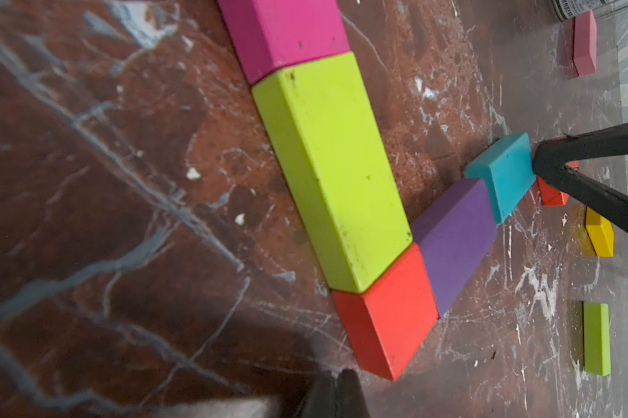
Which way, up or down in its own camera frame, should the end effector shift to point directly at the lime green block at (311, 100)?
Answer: up
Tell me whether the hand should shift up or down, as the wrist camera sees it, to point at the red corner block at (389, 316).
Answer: up
